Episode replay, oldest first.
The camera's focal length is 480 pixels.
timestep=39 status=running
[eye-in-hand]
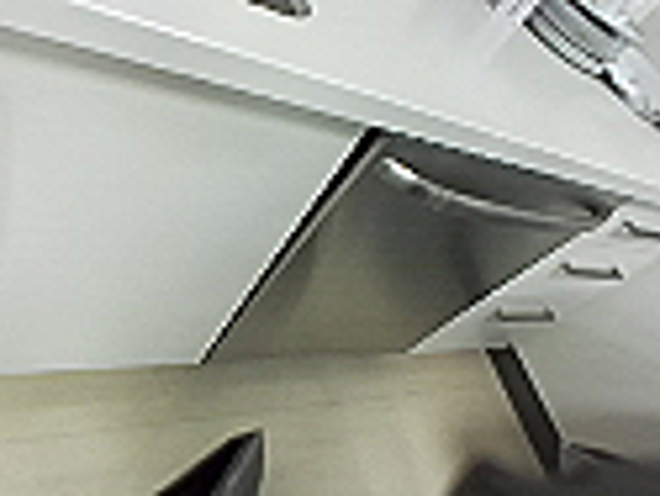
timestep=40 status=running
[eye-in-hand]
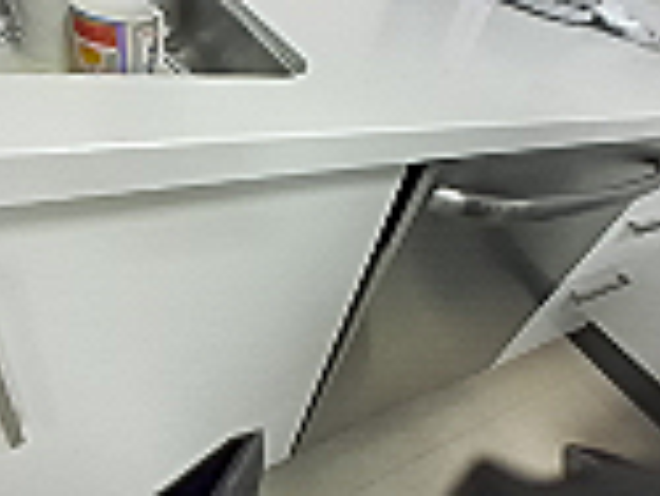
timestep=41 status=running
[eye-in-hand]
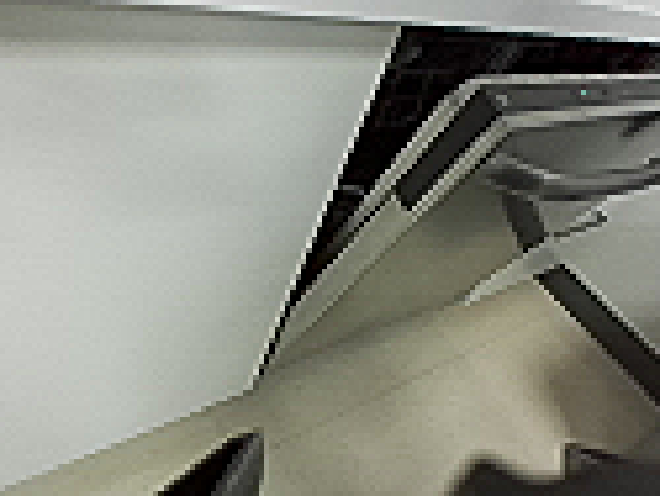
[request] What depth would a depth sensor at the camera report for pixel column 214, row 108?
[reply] 35.1 cm from the camera.
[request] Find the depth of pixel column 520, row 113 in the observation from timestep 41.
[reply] 41.4 cm, roughly.
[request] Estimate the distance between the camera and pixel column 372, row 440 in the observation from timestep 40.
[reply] The camera is 118.2 cm from pixel column 372, row 440 in the observation from timestep 40.
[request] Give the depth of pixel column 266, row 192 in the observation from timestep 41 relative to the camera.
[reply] I'd estimate 45.5 cm.
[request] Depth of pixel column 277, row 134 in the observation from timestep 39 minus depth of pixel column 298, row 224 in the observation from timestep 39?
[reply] Close to -17.2 cm.
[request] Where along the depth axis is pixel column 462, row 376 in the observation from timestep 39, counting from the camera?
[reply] 164.4 cm, roughly.
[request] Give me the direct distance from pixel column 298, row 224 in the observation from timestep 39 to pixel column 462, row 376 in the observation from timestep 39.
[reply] Roughly 112.9 cm in a straight line.
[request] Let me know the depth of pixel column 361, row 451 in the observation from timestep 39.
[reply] Pixel column 361, row 451 in the observation from timestep 39 sits about 128.7 cm away.
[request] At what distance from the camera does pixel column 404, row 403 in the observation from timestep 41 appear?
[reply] It's about 115.0 cm away.
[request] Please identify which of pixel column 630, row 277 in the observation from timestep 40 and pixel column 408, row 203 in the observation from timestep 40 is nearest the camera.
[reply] That's pixel column 408, row 203 in the observation from timestep 40.
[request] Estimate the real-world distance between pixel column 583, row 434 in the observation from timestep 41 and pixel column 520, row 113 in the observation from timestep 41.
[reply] approx 115.2 cm
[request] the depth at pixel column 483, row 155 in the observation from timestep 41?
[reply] About 43.7 cm.
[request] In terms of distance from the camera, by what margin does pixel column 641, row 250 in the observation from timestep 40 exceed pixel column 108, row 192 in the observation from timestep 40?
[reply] 91.4 cm behind.
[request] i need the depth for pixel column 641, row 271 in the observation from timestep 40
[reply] Around 139.1 cm.
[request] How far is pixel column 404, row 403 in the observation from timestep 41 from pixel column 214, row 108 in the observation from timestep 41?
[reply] Around 96.7 cm.
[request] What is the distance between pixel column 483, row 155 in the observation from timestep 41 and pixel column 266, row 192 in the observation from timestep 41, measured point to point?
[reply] 20.3 cm
